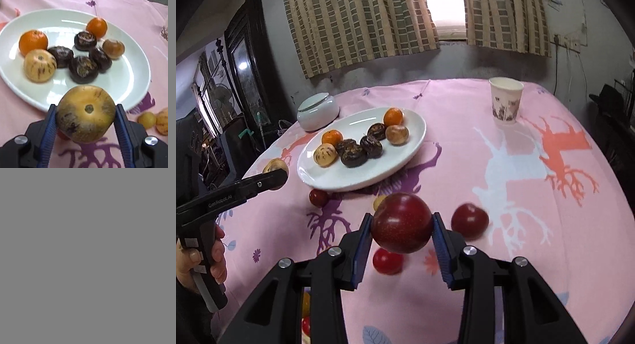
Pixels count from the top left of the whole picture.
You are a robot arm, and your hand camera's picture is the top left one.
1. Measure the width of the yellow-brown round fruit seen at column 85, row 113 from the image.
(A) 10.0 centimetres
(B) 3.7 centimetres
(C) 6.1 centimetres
(B)
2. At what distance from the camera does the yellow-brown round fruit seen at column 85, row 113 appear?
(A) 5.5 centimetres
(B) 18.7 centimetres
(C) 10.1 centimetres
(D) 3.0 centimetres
(C)
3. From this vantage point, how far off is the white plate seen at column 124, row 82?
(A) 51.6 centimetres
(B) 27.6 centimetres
(B)
